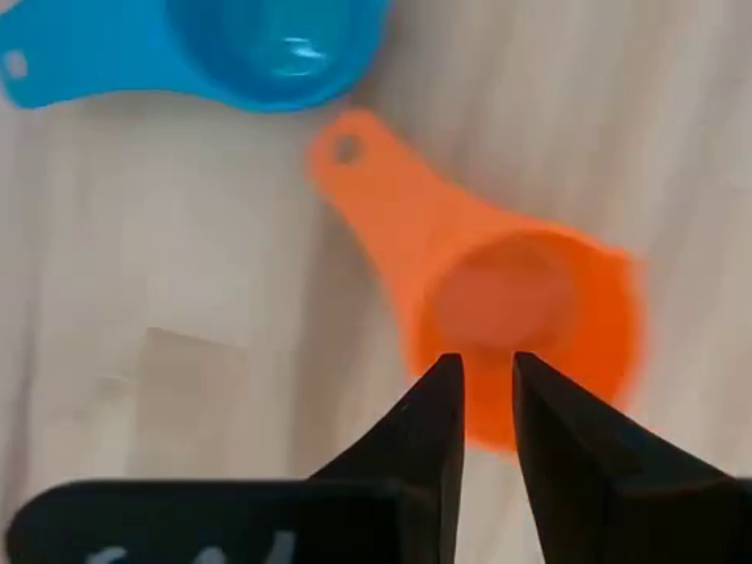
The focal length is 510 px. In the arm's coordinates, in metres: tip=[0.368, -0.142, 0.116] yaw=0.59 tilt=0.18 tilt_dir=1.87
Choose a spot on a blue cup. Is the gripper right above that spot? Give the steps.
Blue cup: at (268, 55)
Where the gripper would land: (454, 276)
Gap right in the image: about -0.067 m
Gap up in the image: about 0.083 m
Image right, in the arm's axes = (cos(yaw), sin(yaw)) = (cos(0.59), sin(0.59)) = (0.831, 0.556)
Image up, in the arm's axes = (-sin(yaw), cos(yaw)) = (-0.556, 0.831)
Move = gap right * image right + gap up * image up = -0.067 * (0.831, 0.556) + 0.083 * (-0.556, 0.831) = (-0.102, 0.032) m
Goal = tip + move = (0.368, -0.142) + (-0.102, 0.032) = (0.266, -0.110) m
Distance to move = sqrt((-0.102)^2 + 0.032^2) = 0.107 m
Lined up (within 0.02 m)? 0.107 >= 0.02, so no
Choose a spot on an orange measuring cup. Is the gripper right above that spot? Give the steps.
Orange measuring cup: at (505, 287)
Where the gripper would land: (454, 276)
Gap right in the image: about 0.022 m
Gap up in the image: about -0.004 m
Image right, in the arm's axes = (cos(yaw), sin(yaw)) = (cos(0.59), sin(0.59)) = (0.831, 0.556)
Image up, in the arm's axes = (-sin(yaw), cos(yaw)) = (-0.556, 0.831)
Move = gap right * image right + gap up * image up = 0.022 * (0.831, 0.556) + (-0.004) * (-0.556, 0.831) = (0.021, 0.009) m
Goal = tip + move = (0.368, -0.142) + (0.021, 0.009) = (0.389, -0.133) m
Distance to move = sqrt(0.021^2 + 0.009^2) = 0.023 m
Lined up (within 0.02 m)? 0.023 >= 0.02, so no
